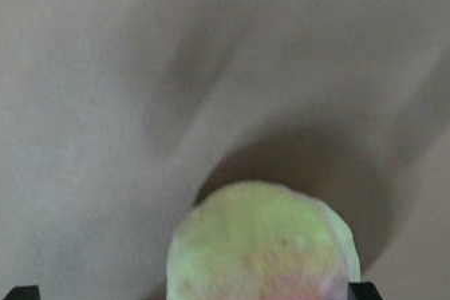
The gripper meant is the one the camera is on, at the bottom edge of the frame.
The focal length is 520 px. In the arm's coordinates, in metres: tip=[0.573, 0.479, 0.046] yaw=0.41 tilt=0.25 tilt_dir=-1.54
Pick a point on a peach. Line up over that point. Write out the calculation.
Peach: pixel (263, 264)
Spot straight below the gripper: (195, 293)
Gap right in the image ≈ 0.021 m
Gap up in the image ≈ 0.011 m
Image right, in the arm's axes = (cos(yaw), sin(yaw)) = (cos(0.41), sin(0.41)) = (0.917, 0.399)
Image up, in the arm's axes = (-sin(yaw), cos(yaw)) = (-0.399, 0.917)
Move = gap right × image right + gap up × image up = 0.021 × (0.917, 0.399) + 0.011 × (-0.399, 0.917) = (0.015, 0.018) m
New position = tip + move = (0.573, 0.479) + (0.015, 0.018) = (0.588, 0.497) m
Length of the move = √(0.015² + 0.018²) = 0.023 m
Lined up already (within 0.02 m)? 0.023 ≥ 0.02, so no
